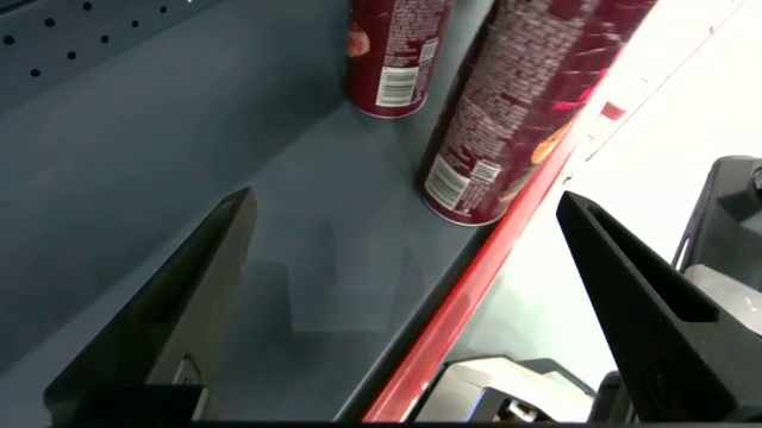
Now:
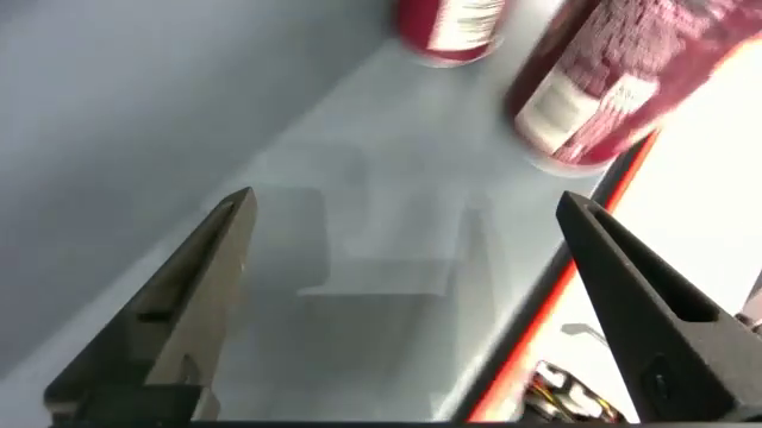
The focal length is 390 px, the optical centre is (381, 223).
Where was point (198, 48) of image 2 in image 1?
[186, 141]
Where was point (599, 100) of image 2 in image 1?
[468, 178]
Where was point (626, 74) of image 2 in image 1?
[478, 161]
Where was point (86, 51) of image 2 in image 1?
[100, 146]
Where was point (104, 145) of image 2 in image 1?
[113, 216]
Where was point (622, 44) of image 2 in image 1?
[470, 143]
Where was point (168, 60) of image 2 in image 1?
[163, 150]
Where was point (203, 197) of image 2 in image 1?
hidden
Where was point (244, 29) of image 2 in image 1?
[222, 125]
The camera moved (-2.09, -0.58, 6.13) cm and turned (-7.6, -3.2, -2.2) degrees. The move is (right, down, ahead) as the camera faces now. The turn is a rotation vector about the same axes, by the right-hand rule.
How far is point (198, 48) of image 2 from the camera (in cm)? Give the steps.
Match in image 1: (186, 141)
Lens distortion: small
Corrected for the turn = (186, 141) rotated by (7.6, 3.2, 2.2) degrees = (210, 81)
Parallax in y = 81 - 48 = 33 px
Pixels from centre = 81 - 223 = -142 px
Depth = (focal length · move down - pixels from centre · move ahead) / parallax = (390 · (-0.58) - (-142) · 6.13) / 33 = (-226.2 - (-870.46)) / 33 = 644.26 / 33 = 19.5 cm
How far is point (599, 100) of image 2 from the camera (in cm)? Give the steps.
Match in image 1: (468, 178)
Lens distortion: small
Corrected for the turn = (468, 178) rotated by (7.6, 3.2, 2.2) degrees = (496, 127)
Parallax in x = 496 - 599 = -103 px
Pixels from centre = 496 - 381 = 115 px
Depth = (focal length · move right - pixels from centre · move ahead) / parallax = (390 · (-2.09) - 115 · 6.13) / (-103) = (-815.1 - 704.95) / (-103) = -1520.05 / (-103) = 14.8 cm
